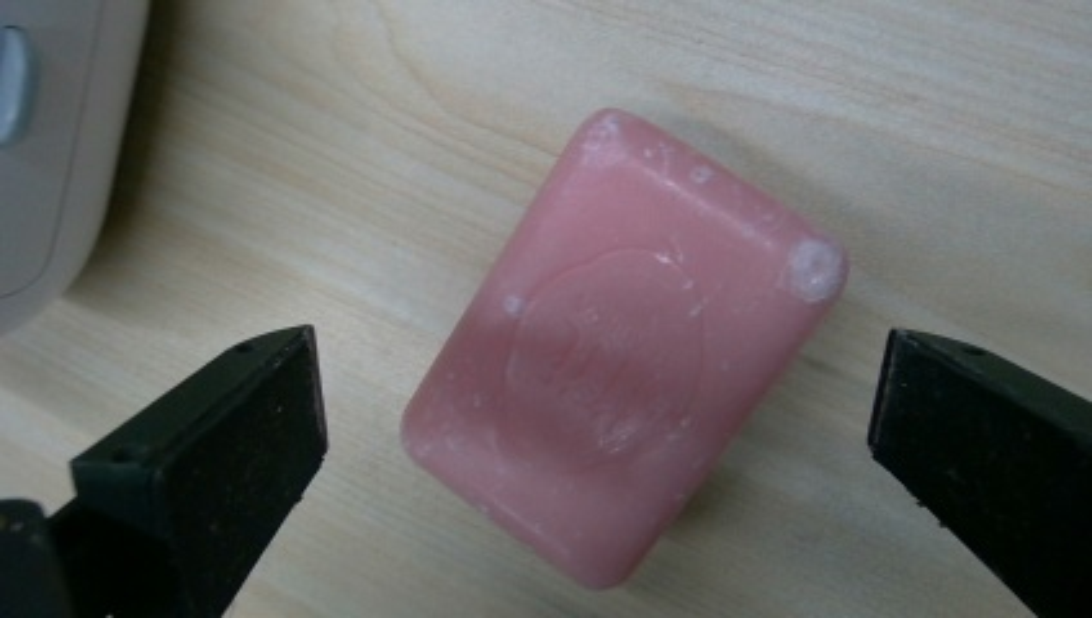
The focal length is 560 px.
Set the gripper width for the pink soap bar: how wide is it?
1.9 in

